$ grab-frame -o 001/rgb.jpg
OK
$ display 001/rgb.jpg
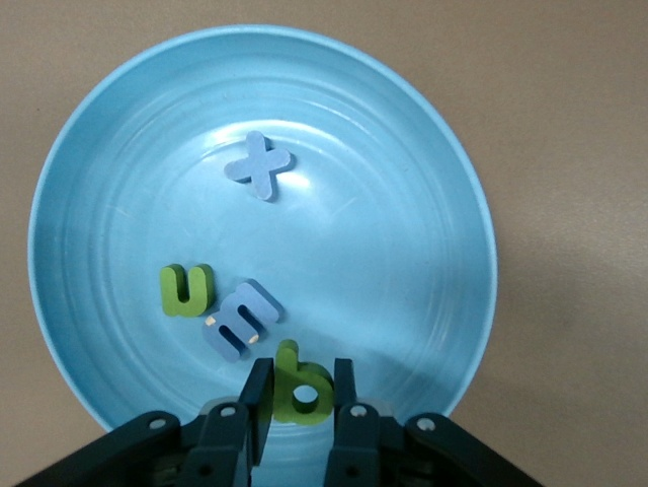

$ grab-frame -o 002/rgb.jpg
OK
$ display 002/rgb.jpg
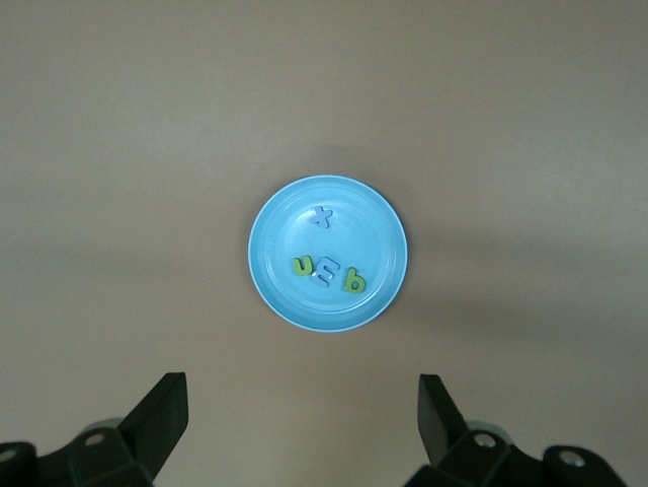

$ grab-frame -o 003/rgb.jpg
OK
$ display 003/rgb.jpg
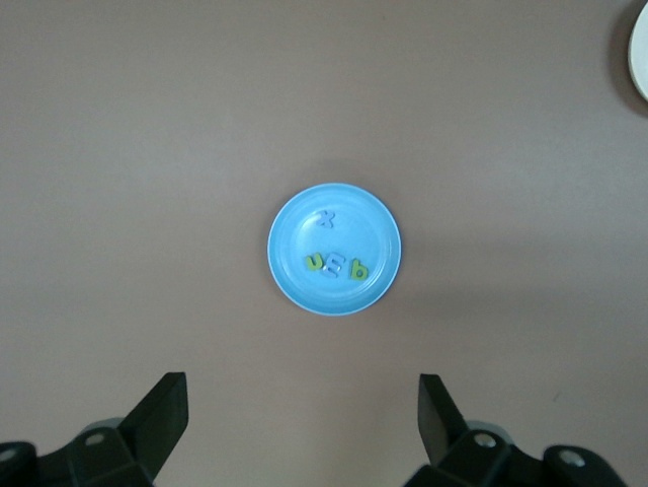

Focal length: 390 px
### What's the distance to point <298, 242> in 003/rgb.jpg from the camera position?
61 cm.

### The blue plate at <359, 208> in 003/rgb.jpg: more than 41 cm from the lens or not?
Yep.

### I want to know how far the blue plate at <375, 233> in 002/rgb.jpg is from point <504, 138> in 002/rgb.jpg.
20 cm.

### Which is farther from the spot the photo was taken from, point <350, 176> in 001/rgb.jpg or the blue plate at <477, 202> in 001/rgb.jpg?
Point <350, 176> in 001/rgb.jpg.

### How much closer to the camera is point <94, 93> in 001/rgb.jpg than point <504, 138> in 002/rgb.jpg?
32 cm.

